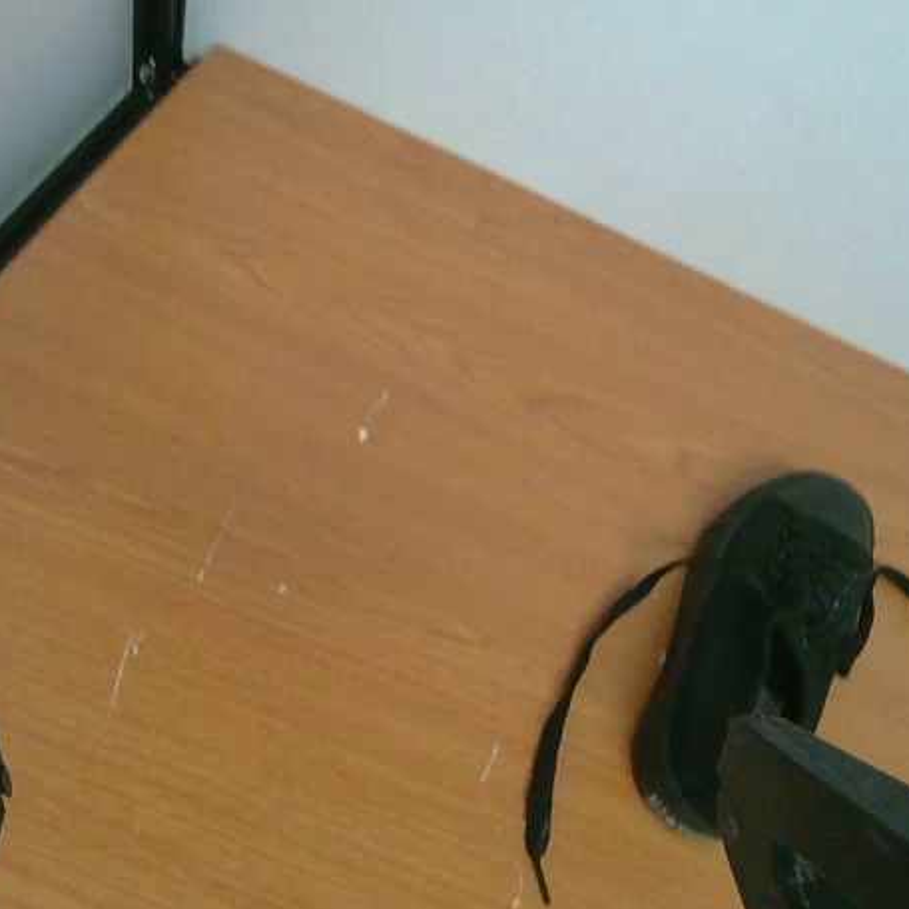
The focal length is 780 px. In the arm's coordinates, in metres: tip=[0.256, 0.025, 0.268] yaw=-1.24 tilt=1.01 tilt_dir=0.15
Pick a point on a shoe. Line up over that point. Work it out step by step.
Shoe: pixel (782, 573)
Spot straight below the gripper: (187, 895)
Error right in the picture: about 0.299 m
Error up in the picture: about 0.157 m
Picture right, in the arm's axes = (cos(yaw), sin(yaw)) = (cos(-1.24), sin(-1.24)) = (0.325, -0.946)
Picture up, in the arm's axes = (-sin(yaw), cos(yaw)) = (0.946, 0.325)
Move = error right * picture right + error up * picture up = 0.299 * (0.325, -0.946) + 0.157 * (0.946, 0.325) = (0.246, -0.232) m
New position = tip + move = (0.256, 0.025) + (0.246, -0.232) = (0.502, -0.207) m
Length of the move = sqrt(0.246^2 + (-0.232)^2) = 0.338 m
Lined up already (within 0.02 m)? 0.338 >= 0.02, so no
